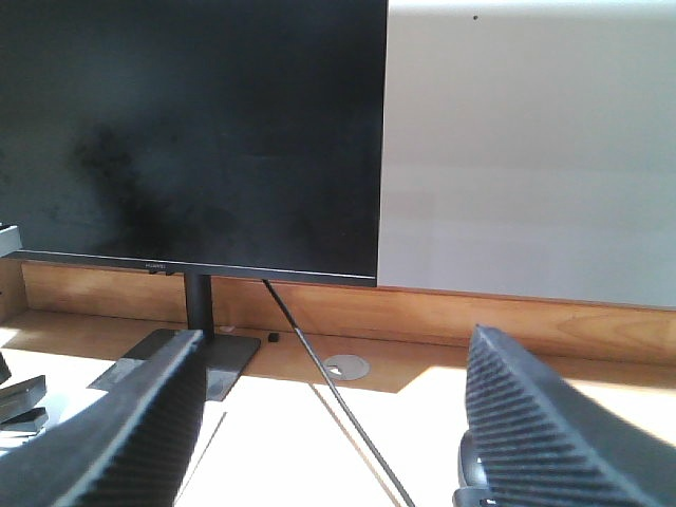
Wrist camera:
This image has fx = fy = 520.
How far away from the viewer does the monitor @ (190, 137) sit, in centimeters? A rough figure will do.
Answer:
Approximately 60 cm.
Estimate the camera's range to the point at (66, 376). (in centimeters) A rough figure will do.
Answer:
70 cm or so.
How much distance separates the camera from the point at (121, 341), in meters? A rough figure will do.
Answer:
Around 0.80 m.
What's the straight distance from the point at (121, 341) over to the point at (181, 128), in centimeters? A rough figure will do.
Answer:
Roughly 38 cm in a straight line.
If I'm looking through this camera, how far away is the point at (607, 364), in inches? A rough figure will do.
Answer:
The depth is 30 in.
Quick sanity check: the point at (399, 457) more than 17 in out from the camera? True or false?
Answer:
True.
